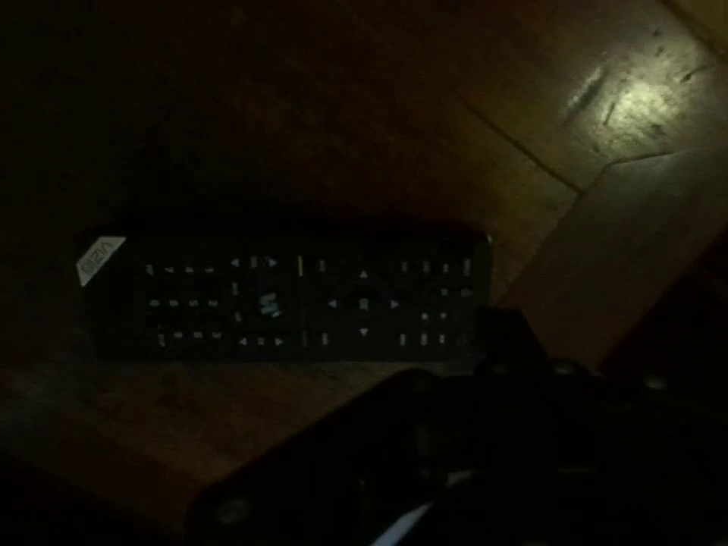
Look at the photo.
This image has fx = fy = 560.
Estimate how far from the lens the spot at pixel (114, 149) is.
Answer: about 22.8 centimetres
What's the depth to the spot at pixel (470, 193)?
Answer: about 23.0 centimetres
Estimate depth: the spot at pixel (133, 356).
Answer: about 23.3 centimetres
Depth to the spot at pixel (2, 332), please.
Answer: about 26.0 centimetres
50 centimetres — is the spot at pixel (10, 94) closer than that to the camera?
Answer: yep
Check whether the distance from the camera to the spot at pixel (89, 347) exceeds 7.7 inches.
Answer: yep
